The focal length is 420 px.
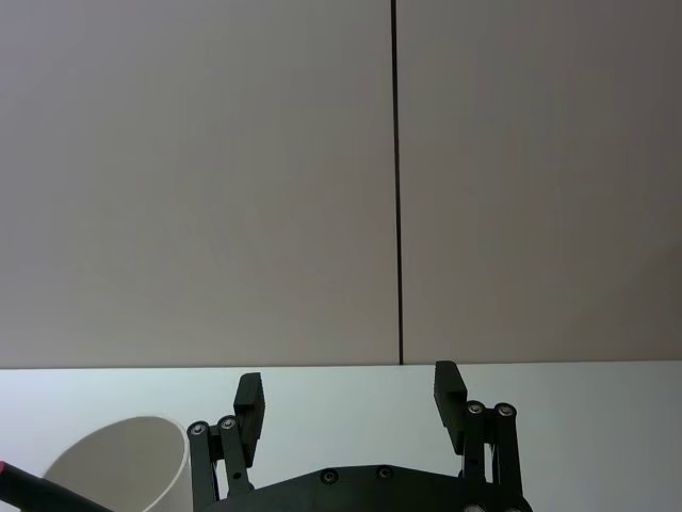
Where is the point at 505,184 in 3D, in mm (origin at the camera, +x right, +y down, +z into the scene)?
(162, -70, 404)

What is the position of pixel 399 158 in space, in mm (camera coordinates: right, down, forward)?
(59, -94, 404)

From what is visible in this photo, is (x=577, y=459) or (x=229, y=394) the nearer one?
(x=577, y=459)

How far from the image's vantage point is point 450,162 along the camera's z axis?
1.313ft

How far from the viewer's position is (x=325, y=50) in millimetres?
367

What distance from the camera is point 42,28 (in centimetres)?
37.5

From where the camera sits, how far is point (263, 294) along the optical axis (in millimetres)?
478

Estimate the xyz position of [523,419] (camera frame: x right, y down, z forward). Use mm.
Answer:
(188, 165, 421)

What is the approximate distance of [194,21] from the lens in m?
0.365

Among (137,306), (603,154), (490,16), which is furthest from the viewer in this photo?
(137,306)

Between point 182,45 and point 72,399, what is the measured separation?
1.342ft

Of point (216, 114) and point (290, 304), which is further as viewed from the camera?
point (290, 304)

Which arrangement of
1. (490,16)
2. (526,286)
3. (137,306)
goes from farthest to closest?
(137,306) → (526,286) → (490,16)

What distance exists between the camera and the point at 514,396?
449 mm

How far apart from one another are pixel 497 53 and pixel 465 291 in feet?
0.771

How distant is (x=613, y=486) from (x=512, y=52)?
1.245ft

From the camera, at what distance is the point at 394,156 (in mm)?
402

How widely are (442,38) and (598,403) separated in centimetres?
39.1

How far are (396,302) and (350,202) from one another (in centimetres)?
12.8

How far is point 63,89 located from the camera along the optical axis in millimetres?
397

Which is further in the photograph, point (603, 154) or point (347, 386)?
point (347, 386)

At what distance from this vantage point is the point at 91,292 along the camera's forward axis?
49.2 centimetres

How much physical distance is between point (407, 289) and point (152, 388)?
0.321m
